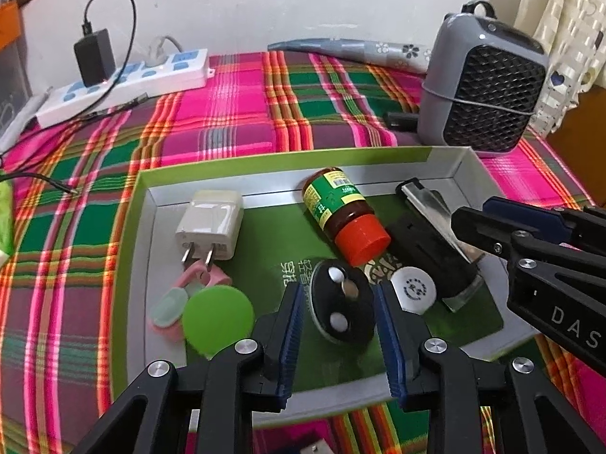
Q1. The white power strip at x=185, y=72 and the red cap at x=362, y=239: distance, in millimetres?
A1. Approximately 278 millimetres

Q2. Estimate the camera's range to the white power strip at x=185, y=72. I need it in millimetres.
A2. Approximately 270 millimetres

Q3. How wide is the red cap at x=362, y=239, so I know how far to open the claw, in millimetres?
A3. Approximately 26 millimetres

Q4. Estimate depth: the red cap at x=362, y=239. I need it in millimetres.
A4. Approximately 153 millimetres

